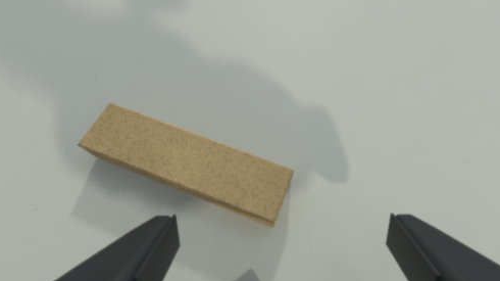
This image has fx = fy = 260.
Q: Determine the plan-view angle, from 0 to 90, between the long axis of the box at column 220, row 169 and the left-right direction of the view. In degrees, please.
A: 23
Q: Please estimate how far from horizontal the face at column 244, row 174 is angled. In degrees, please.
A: 0
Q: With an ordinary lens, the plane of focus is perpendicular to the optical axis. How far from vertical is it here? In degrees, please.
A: 64
